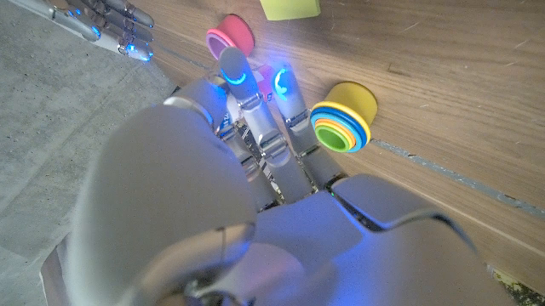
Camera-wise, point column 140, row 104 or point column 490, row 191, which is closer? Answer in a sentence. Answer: Between point column 140, row 104 and point column 490, row 191, the one more in the foreground is point column 490, row 191.
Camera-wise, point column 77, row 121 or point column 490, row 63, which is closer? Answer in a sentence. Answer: Between point column 77, row 121 and point column 490, row 63, the one more in the foreground is point column 490, row 63.
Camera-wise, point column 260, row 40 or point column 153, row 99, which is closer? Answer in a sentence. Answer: Between point column 260, row 40 and point column 153, row 99, the one more in the foreground is point column 260, row 40.
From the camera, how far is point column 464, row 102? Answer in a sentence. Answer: The camera is separated from point column 464, row 102 by 0.18 m.
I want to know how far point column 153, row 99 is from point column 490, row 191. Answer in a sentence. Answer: The estimated distance from point column 490, row 191 to point column 153, row 99 is 1.05 m.
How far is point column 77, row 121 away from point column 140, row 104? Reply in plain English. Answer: Straight-line distance, point column 77, row 121 to point column 140, row 104: 0.22 m.
